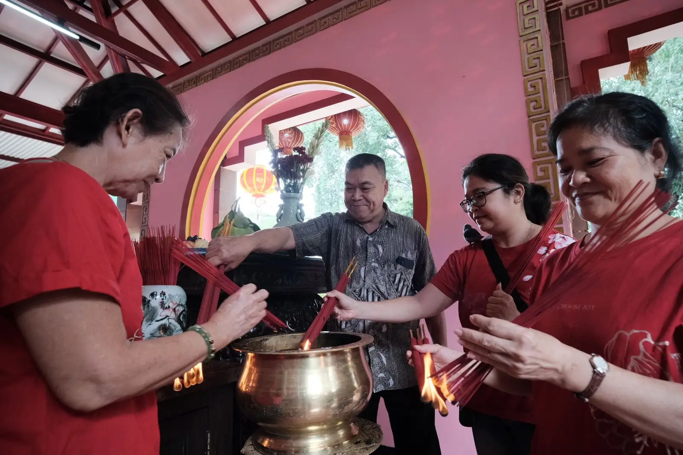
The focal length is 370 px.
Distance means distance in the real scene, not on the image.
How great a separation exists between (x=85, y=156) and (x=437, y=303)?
120 centimetres

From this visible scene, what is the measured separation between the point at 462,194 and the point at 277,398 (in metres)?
1.94

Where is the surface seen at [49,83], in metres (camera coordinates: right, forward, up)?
(-4.52, 5.74, 2.22)

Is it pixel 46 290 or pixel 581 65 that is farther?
pixel 581 65

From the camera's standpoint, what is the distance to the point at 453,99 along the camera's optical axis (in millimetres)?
2541

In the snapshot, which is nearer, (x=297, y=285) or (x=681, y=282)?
(x=681, y=282)

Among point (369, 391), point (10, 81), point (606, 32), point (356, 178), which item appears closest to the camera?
point (369, 391)

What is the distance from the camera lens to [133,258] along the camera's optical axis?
2.52ft

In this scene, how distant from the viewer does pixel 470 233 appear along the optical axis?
4.82ft

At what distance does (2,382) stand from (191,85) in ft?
15.0

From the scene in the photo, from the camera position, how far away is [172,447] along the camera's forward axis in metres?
1.10

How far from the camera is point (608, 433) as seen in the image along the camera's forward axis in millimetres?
695

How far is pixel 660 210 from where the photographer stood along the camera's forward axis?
781 millimetres

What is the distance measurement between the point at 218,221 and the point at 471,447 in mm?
4507

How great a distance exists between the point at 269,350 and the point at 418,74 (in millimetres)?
2381

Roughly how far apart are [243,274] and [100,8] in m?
4.69

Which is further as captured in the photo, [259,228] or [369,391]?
[259,228]

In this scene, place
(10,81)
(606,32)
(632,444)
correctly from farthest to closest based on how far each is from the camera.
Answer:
(10,81) → (606,32) → (632,444)

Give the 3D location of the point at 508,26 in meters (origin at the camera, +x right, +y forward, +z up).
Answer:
(1.08, 2.40, 1.30)

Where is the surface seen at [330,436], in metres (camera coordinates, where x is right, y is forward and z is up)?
(-0.03, 0.84, -0.48)

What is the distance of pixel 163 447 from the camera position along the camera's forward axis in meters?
1.08

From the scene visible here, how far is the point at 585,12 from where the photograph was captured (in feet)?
8.14

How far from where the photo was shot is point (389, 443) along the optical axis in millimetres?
2516
